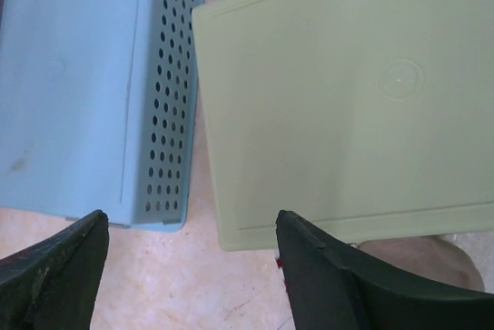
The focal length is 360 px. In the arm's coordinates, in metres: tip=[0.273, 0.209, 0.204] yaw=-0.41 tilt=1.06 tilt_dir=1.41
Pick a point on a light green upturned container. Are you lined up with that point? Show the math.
Light green upturned container: at (349, 102)
Spot straight below the gripper: (256, 216)
Error right in the image ≈ 0.063 m
Error up in the image ≈ 0.074 m
Image right, in the arm's axes = (cos(yaw), sin(yaw)) = (cos(-0.41), sin(-0.41)) = (0.917, -0.399)
Image up, in the arm's axes = (-sin(yaw), cos(yaw)) = (0.399, 0.917)
Move = error right · image right + error up · image up = 0.063 · (0.917, -0.399) + 0.074 · (0.399, 0.917) = (0.087, 0.043) m
Target = tip + move = (0.273, 0.209) + (0.087, 0.043) = (0.360, 0.252) m
Distance to move = √(0.087² + 0.043²) = 0.097 m
Lined up (within 0.02 m)? 0.097 ≥ 0.02, so no
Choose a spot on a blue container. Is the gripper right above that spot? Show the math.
Blue container: at (67, 84)
Spot straight below the gripper: (256, 216)
Error right in the image ≈ -0.170 m
Error up in the image ≈ 0.117 m
Image right, in the arm's axes = (cos(yaw), sin(yaw)) = (cos(-0.41), sin(-0.41)) = (0.917, -0.399)
Image up, in the arm's axes = (-sin(yaw), cos(yaw)) = (0.399, 0.917)
Move = error right · image right + error up · image up = -0.170 · (0.917, -0.399) + 0.117 · (0.399, 0.917) = (-0.109, 0.175) m
Target = tip + move = (0.273, 0.209) + (-0.109, 0.175) = (0.164, 0.384) m
Distance to move = √((-0.109)² + 0.175²) = 0.206 m
Lined up (within 0.02 m)? 0.206 ≥ 0.02, so no
